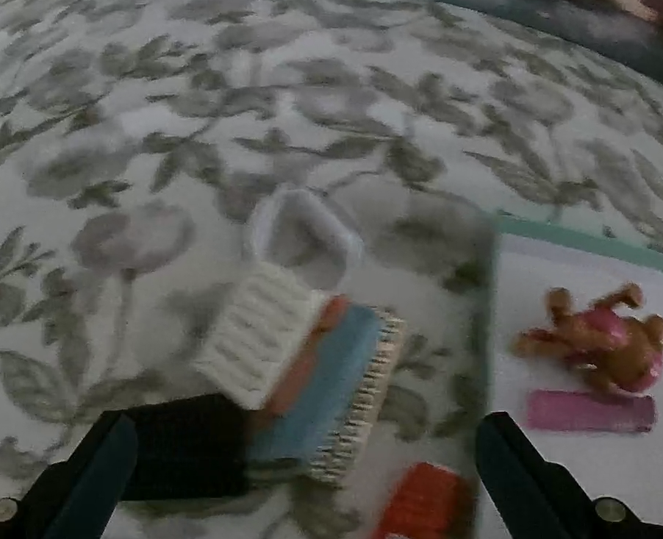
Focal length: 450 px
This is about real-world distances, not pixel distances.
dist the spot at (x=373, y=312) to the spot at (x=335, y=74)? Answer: My estimate is 193 mm.
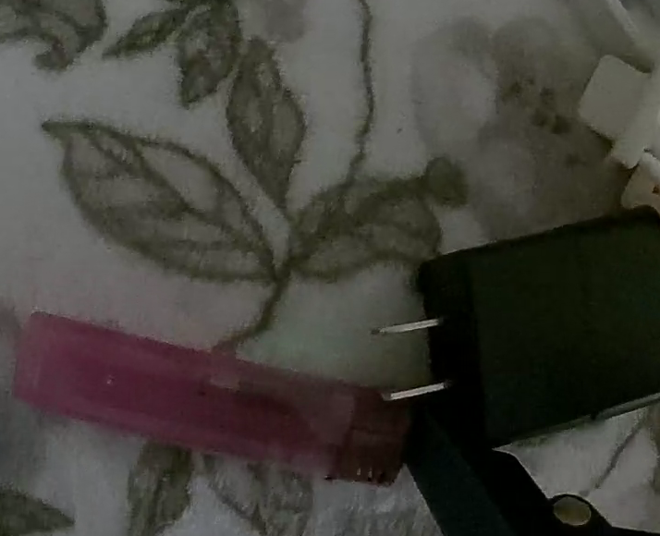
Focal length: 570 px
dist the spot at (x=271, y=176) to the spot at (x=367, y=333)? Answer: My estimate is 39 mm.
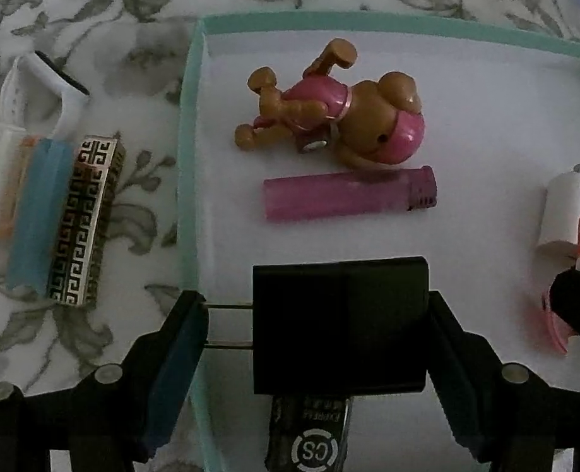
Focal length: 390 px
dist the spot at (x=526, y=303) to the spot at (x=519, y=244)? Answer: My estimate is 32 mm.
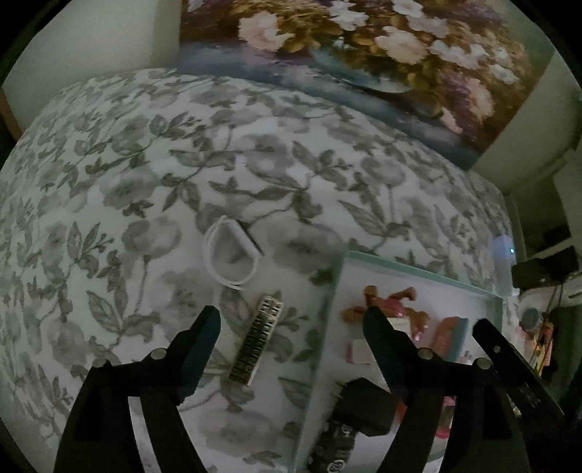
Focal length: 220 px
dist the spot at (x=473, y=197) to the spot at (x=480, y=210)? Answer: My estimate is 28 mm.
